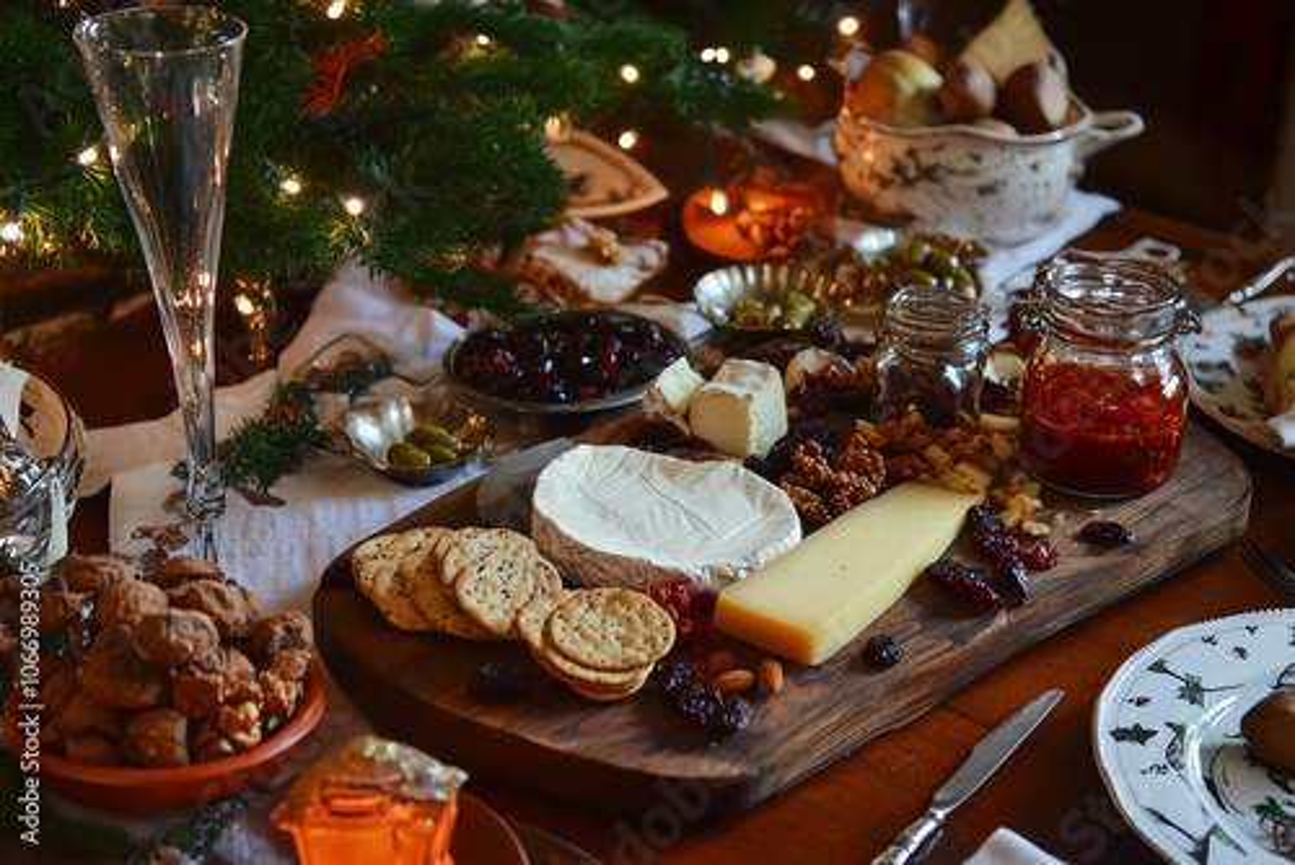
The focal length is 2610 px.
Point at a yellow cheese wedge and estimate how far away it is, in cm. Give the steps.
Position in the image: (843, 573)
Opposite edges: (739, 638), (977, 495)
Size in pixels = √((977 - 739)² + (638 - 495)²) = 278 px
Real size ≈ 14.7 cm
Distance = focal length × real size / size in pixels = 2610 × 14.7 / 278 = 138.0 cm
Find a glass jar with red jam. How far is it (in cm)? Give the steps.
Position in the image: (1104, 379)
Opposite edges: (1099, 495), (1109, 260)
Size in pixels = √((1109 - 1099)² + (495 - 260)²) = 235 px
Real size ≈ 13.4 cm
Distance = focal length × real size / size in pixels = 2610 × 13.4 / 235 = 148.8 cm
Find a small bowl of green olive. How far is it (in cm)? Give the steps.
Position in the image: (765, 296)
Opposite edges: (692, 296), (835, 293)
Size in pixels = √((835 - 692)² + (296 - 293)²) = 143 px
Real size ≈ 9.5 cm
Distance = focal length × real size / size in pixels = 2610 × 9.5 / 143 = 173.4 cm
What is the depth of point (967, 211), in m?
1.841
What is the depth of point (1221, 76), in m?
1.995
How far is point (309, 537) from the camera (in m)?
1.501
